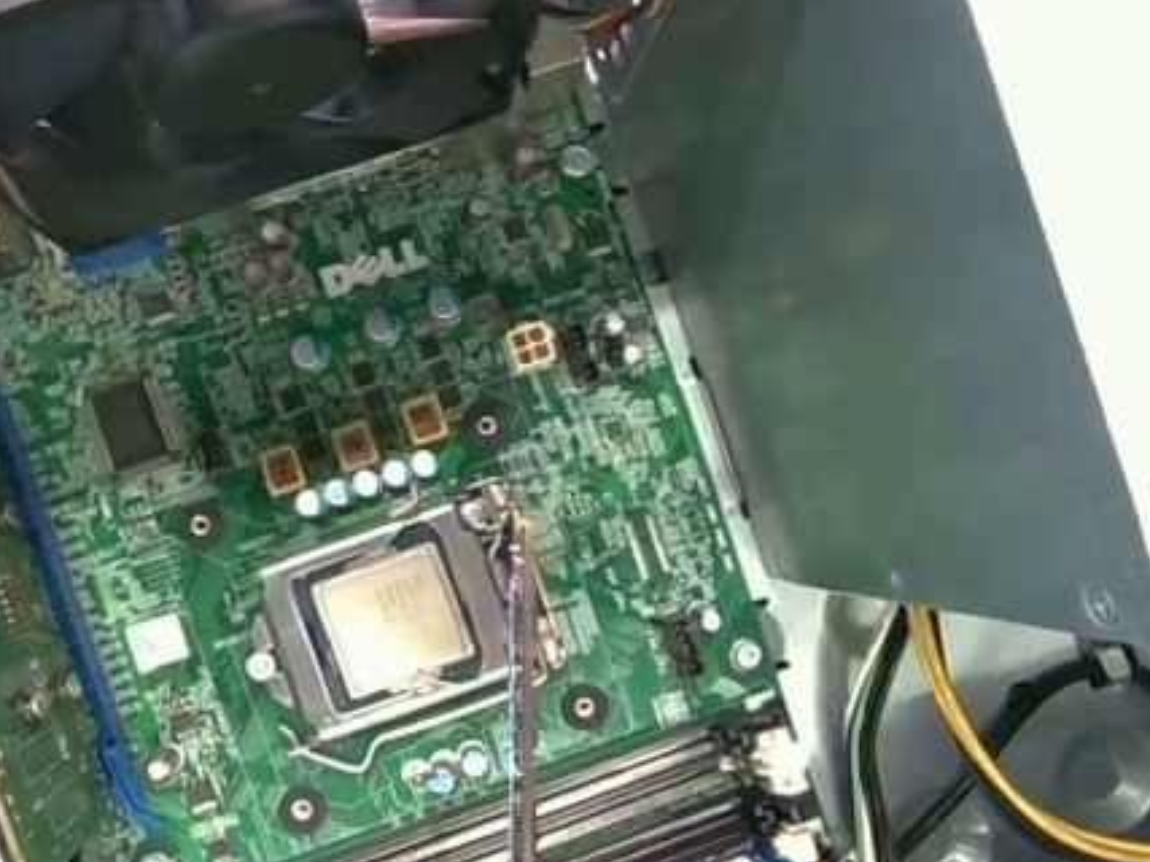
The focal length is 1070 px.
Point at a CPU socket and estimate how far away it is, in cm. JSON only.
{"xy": [386, 623], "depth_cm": 26.2}
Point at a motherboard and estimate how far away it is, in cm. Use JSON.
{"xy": [98, 561], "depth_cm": 26.3}
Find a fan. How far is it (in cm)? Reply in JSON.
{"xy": [187, 44], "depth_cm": 15.3}
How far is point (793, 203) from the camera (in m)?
0.195
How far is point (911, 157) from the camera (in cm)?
15.3
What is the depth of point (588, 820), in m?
0.266
